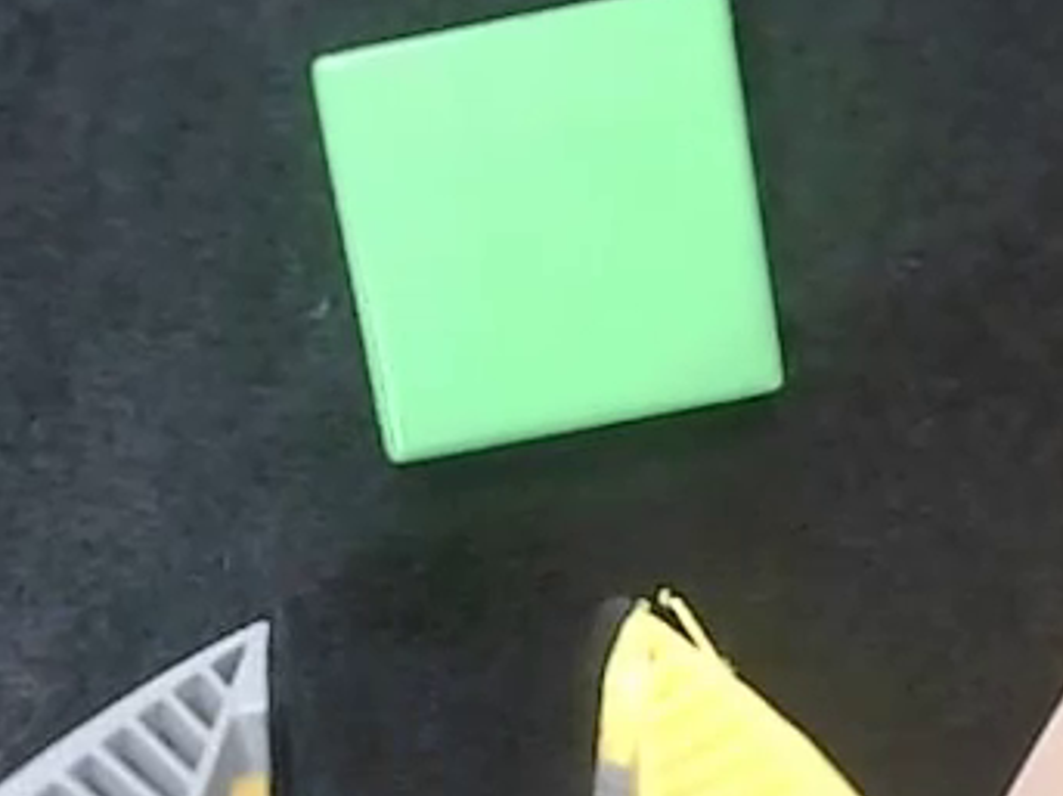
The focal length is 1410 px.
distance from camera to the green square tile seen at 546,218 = 12 cm
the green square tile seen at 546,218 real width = 3 cm
